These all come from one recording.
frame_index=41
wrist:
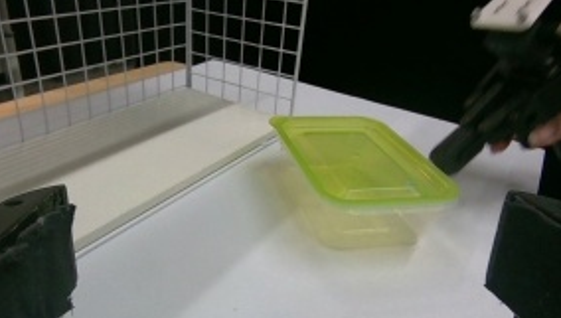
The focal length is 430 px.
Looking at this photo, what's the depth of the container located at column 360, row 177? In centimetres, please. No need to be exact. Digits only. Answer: 34
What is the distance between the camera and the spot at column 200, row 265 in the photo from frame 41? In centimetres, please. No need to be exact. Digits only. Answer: 29
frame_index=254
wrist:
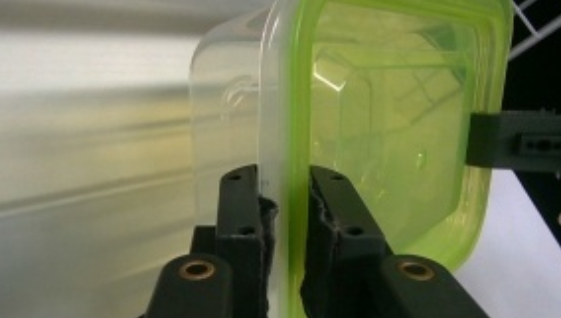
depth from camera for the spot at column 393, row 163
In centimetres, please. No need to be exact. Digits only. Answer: 20
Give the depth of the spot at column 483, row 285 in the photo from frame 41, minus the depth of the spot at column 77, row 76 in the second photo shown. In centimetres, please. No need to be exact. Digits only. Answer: 12
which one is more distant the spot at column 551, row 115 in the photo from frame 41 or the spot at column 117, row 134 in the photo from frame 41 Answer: spot at column 117, row 134 in the photo from frame 41
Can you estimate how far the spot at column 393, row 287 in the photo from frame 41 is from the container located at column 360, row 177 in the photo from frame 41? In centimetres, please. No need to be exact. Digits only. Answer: 9
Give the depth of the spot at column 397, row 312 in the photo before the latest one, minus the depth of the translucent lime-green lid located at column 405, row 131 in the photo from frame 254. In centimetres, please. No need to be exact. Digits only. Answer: 7
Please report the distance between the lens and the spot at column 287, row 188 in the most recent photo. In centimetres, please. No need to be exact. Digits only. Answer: 10
